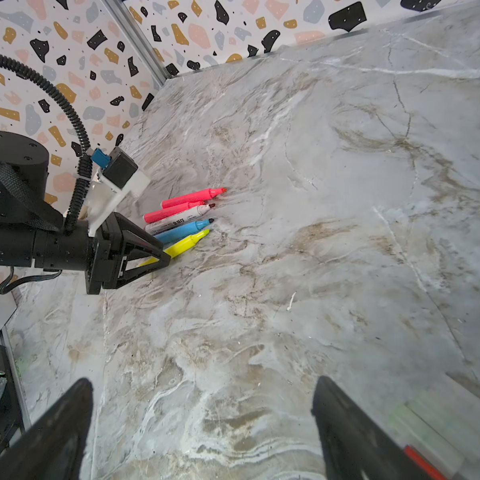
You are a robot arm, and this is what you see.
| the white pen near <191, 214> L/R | Left |
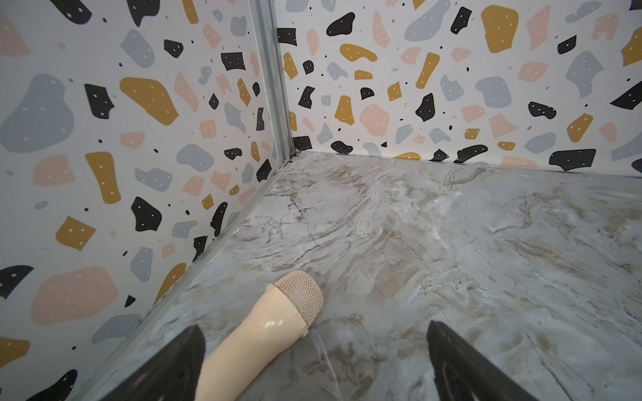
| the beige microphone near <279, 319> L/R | Left |
